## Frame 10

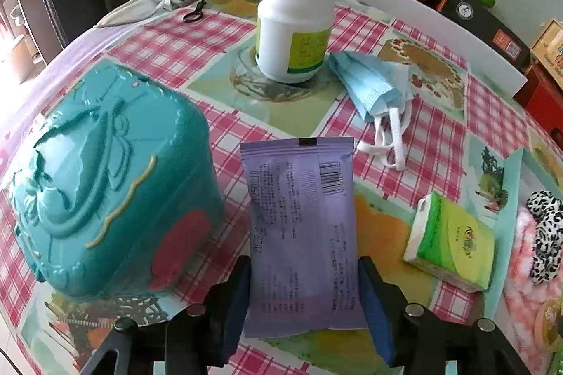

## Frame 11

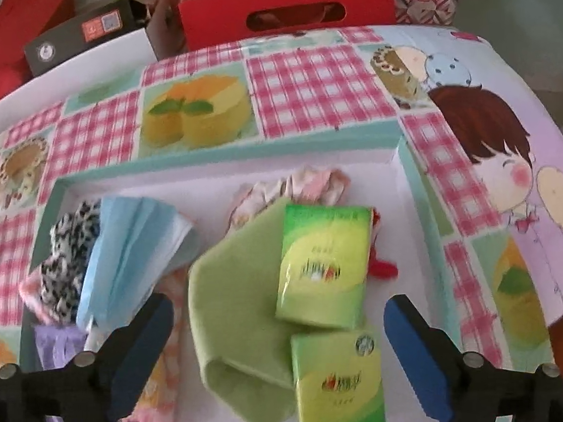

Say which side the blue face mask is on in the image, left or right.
left
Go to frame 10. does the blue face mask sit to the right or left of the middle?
right
